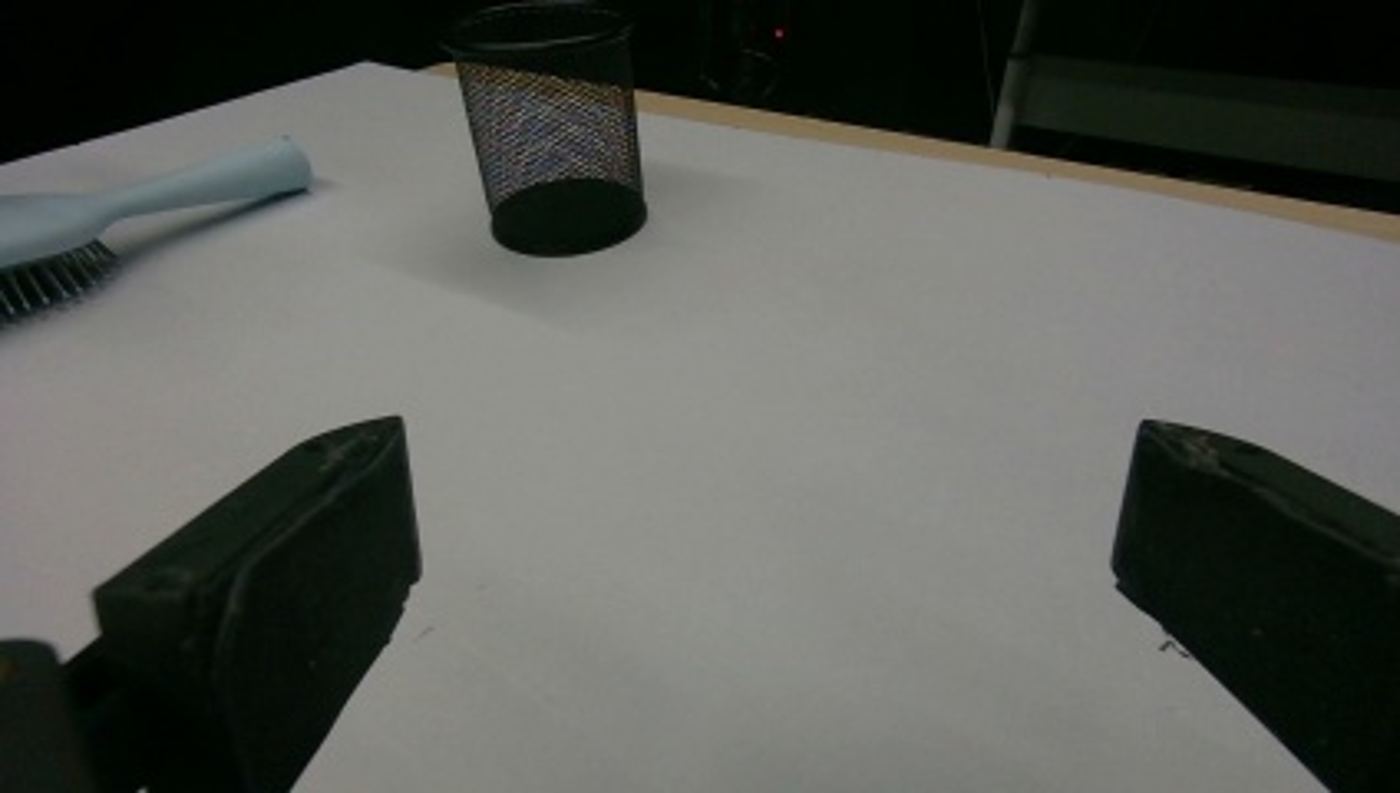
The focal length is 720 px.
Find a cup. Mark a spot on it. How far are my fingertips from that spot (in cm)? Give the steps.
Where the fingertips would meet: at (755, 436), depth ≈ 11.2 cm
Cup: at (553, 133), depth ≈ 31.8 cm
Ahead = object depth - fingertip depth = 31.8 - 11.2 = 20.6 cm
Right of the fingertips ≈ -7.3 cm
Down from the fingertips ≈ -12.2 cm
Total distance = sqrt(ahead^2 + right^2 + down^2) = sqrt(20.6^2 + (-7.3)^2 + (-12.2)^2) = 25.0 cm
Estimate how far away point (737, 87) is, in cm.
193.6
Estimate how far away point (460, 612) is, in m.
0.20
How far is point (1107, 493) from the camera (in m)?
0.22
